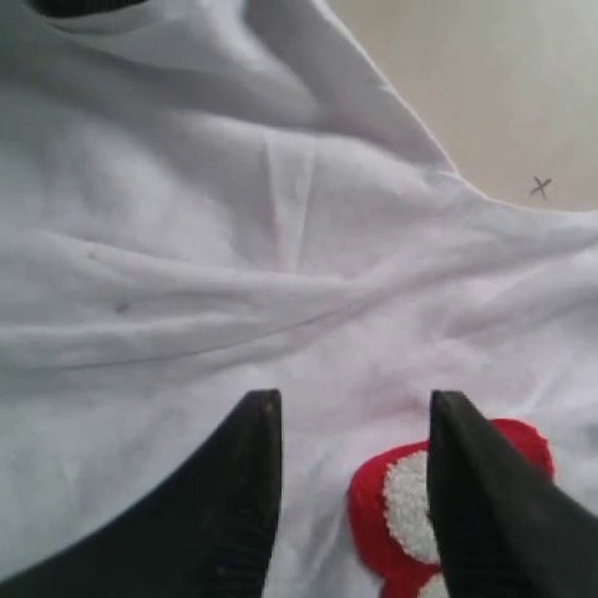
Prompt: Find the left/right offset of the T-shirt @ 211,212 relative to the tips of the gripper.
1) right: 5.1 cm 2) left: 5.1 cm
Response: 2)

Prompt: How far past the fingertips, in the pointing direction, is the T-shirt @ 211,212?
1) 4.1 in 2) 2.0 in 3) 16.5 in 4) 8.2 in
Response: 1)

